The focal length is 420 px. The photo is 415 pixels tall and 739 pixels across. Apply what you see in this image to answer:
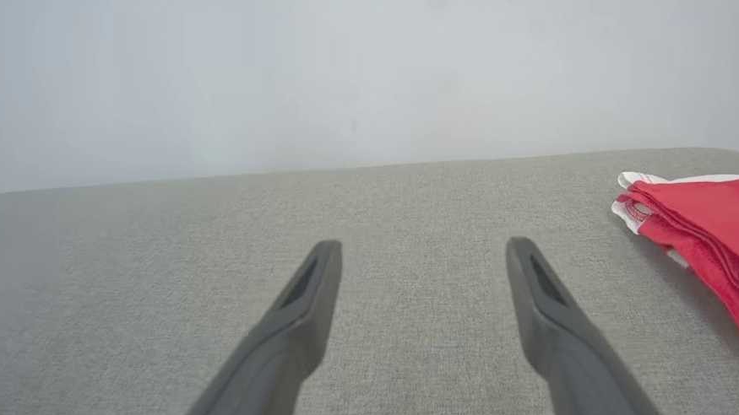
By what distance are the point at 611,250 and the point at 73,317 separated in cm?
37.5

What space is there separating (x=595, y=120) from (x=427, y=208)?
33.9cm

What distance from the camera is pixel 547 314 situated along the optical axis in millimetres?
77

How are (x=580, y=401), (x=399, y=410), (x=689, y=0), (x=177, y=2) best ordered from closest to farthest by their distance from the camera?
(x=580, y=401), (x=399, y=410), (x=689, y=0), (x=177, y=2)

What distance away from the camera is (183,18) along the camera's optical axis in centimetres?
57.5

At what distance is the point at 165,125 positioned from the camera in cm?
65.4

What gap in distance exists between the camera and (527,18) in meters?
0.494

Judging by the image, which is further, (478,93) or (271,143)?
(271,143)

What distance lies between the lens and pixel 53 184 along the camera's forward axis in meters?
0.741

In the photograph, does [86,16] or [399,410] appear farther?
[86,16]

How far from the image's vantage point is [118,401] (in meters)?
0.238

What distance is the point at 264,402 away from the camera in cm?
6.9

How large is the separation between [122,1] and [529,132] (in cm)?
55.1

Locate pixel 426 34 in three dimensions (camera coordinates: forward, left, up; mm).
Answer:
(528, -73, 218)

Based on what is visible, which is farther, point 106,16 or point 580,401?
point 106,16

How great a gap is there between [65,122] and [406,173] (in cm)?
54.8

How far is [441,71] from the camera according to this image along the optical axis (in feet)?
1.787

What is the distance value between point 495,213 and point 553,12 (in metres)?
0.313

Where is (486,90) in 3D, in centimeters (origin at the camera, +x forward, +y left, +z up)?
(54.4, -15.8, 15.7)

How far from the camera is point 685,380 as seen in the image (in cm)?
17.9

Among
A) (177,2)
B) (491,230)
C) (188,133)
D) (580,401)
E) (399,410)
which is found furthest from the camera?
(188,133)

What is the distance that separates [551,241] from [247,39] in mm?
471

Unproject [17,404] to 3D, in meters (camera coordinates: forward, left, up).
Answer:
(0.250, 0.199, -0.112)
